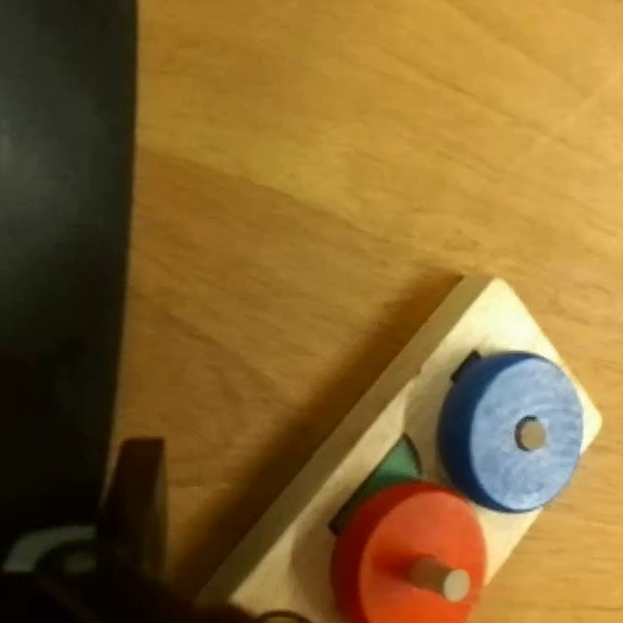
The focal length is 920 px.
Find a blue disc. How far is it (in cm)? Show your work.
Position in the image: (489, 431)
Edges: (510, 351), (510, 513)
Size in the image = 513 - 351 = 162 px
Real size ≈ 3.7 cm
Depth = focal length * real size / size in the image = 920 * 3.7 / 162 = 21.0 cm
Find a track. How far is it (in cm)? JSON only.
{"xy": [26, 144], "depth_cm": 13.3}
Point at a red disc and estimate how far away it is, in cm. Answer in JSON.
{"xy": [396, 565], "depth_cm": 19.5}
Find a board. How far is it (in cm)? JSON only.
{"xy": [495, 321], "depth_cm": 21.6}
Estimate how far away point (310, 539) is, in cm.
19.9
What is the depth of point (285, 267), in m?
0.21
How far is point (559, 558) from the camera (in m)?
0.25
